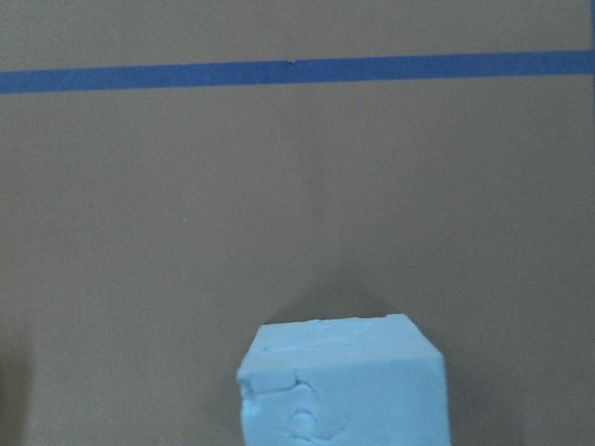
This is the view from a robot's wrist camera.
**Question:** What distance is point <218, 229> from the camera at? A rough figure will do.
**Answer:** 0.19m.

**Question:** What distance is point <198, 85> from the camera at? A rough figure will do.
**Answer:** 0.19m.

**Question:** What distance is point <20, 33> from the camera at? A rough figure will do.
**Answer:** 0.19m.

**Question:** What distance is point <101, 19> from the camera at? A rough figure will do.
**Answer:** 0.19m.

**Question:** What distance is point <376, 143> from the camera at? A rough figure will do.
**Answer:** 0.18m.

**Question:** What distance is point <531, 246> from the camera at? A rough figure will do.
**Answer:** 0.18m.

